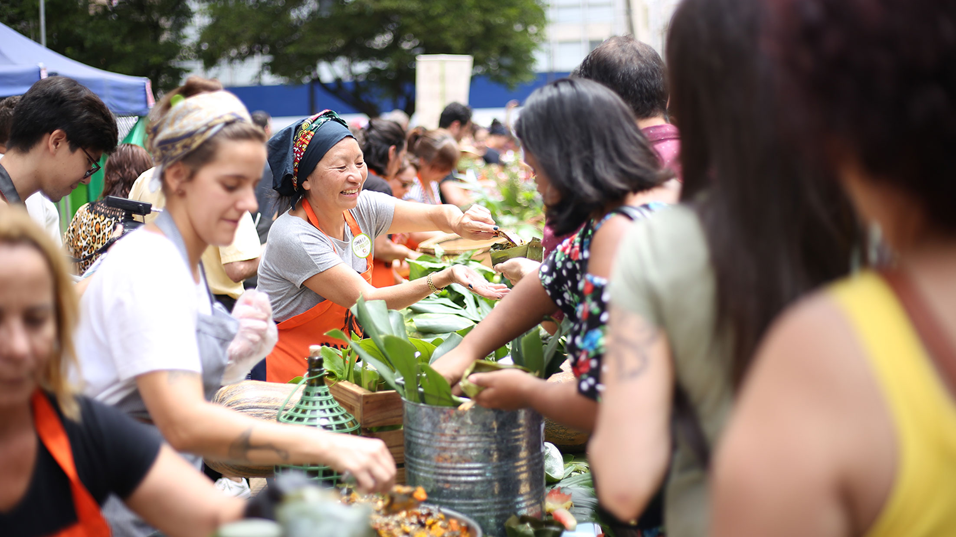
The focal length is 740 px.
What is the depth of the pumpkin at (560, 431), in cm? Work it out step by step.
Edge pixels: (561, 364), (583, 451)
Actual span ≈ 31.9 cm
Span in pixels = √((583 − 561)² + (451 − 364)²) = 90 px
Depth = focal length × actual span ÷ span in pixels = 740 × 31.9 ÷ 90 = 262.3 cm
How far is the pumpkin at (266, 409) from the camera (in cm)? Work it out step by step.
Edge pixels: (214, 396), (300, 396)
Actual span ≈ 26.5 cm
Span in pixels = 300 − 214 = 86 px
Depth = focal length × actual span ÷ span in pixels = 740 × 26.5 ÷ 86 = 228.0 cm
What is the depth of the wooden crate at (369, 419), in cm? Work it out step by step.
Edge pixels: (332, 380), (398, 467)
Actual span ≈ 31.7 cm
Span in pixels = √((398 − 332)² + (467 − 380)²) = 109 px
Depth = focal length × actual span ÷ span in pixels = 740 × 31.7 ÷ 109 = 215.2 cm
